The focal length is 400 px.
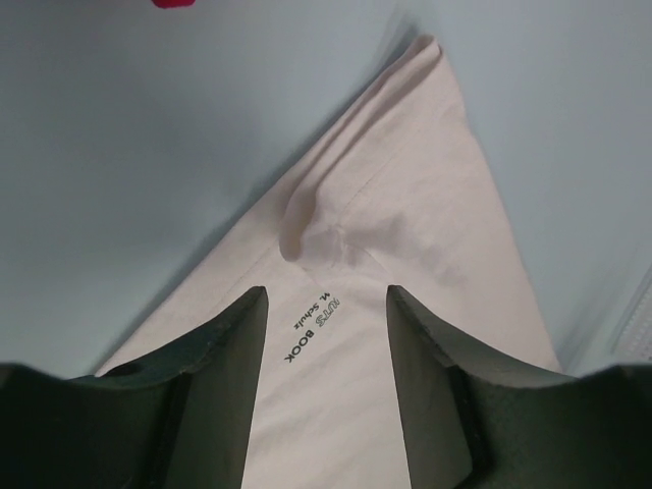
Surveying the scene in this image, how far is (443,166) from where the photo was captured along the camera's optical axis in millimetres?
216

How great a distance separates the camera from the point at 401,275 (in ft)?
0.773

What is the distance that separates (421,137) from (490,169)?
81mm

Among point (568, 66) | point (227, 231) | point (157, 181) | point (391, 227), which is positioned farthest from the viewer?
point (568, 66)

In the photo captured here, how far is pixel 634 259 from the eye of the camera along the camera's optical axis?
534 millimetres

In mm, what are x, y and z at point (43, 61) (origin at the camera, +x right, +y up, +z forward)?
(-79, 50, 110)

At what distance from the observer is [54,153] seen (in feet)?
0.392

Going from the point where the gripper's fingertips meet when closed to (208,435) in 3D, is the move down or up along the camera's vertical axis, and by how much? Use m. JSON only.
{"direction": "down", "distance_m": 0.021}

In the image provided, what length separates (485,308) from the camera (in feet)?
1.050

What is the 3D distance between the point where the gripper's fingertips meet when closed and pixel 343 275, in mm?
55

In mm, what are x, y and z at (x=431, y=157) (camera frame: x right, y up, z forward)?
(54, 45, 207)

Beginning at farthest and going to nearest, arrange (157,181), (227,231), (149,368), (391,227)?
(391,227) → (227,231) → (157,181) → (149,368)

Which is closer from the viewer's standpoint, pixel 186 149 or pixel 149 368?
pixel 149 368

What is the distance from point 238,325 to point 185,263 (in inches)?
2.53

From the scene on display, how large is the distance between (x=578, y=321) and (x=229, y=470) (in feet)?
1.712

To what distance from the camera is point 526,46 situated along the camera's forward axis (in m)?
0.229

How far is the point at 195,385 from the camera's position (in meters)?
0.071

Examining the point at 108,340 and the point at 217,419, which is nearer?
the point at 217,419

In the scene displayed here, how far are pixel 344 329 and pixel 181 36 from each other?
0.538 ft

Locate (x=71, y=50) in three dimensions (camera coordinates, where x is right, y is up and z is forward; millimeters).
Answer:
(-72, 55, 113)

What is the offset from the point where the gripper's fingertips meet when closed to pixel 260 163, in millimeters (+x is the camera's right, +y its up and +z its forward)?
(-25, 50, 11)

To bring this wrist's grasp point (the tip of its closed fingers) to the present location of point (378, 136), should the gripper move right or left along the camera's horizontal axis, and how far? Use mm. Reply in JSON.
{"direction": "right", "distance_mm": 25}

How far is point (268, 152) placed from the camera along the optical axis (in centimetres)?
16.0

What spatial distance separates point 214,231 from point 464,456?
0.401 feet

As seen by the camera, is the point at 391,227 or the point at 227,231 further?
the point at 391,227

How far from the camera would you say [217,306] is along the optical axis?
0.172 metres

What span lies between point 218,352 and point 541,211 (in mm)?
309
